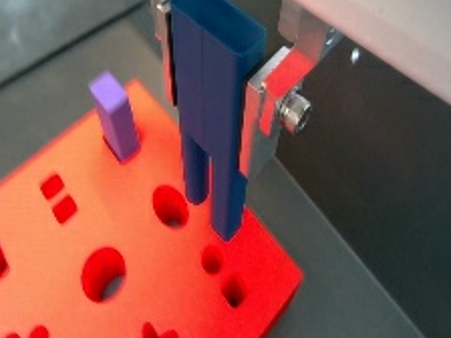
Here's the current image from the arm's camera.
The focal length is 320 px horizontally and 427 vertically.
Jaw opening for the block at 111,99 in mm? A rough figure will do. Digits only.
26
